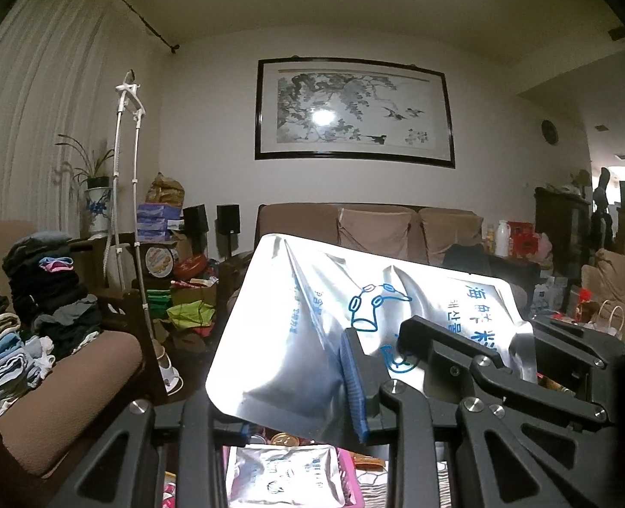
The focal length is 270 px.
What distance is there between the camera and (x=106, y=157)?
1068 millimetres

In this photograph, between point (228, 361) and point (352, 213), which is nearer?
point (228, 361)

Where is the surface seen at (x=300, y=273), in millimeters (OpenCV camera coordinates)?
(-6, 10, 136)

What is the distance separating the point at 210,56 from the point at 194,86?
0.350 m

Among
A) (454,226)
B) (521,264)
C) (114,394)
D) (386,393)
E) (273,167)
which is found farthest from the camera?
(273,167)

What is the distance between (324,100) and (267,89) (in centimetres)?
48.8

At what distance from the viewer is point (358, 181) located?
2.043 meters

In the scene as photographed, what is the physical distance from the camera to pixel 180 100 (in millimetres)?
1894

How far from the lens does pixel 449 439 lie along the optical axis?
59 mm

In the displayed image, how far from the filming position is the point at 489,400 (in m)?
0.067

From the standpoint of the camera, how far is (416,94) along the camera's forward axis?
1921mm

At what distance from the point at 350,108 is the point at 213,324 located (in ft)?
6.308

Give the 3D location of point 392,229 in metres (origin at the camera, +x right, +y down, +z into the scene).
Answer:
(0.552, -0.173, 1.774)

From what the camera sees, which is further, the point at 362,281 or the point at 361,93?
the point at 361,93

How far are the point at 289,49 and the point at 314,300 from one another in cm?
255.4

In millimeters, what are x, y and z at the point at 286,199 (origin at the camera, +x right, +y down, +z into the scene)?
(-205, -428, 2057)

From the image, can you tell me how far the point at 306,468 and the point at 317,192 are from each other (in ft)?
6.341

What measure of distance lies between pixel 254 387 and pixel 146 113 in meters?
2.405

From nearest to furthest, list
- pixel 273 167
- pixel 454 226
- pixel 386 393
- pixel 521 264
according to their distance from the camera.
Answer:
pixel 386 393 < pixel 521 264 < pixel 454 226 < pixel 273 167

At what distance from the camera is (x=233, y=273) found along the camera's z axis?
139.5cm

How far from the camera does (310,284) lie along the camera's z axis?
0.439 feet

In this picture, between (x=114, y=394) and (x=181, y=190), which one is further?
(x=181, y=190)

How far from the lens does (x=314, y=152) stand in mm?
2011
